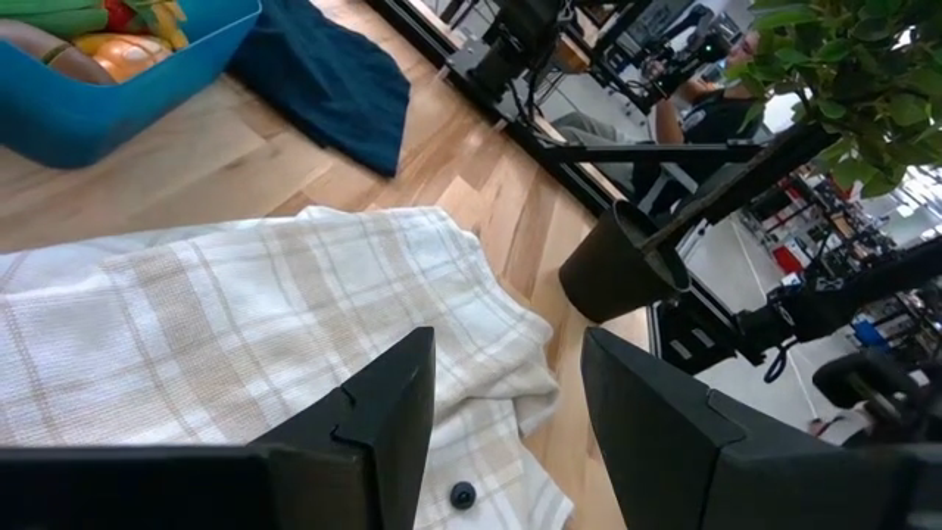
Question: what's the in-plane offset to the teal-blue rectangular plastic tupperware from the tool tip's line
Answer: 7.9 inches left; 1.8 inches up.

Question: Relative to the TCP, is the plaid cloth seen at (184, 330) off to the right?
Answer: No.

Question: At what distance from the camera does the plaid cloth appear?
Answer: Around 8.6 inches.

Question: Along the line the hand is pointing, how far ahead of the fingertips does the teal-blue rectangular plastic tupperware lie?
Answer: Around 5.3 inches.

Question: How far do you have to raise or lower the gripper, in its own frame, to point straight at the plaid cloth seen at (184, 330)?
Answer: 1.8 inches down.

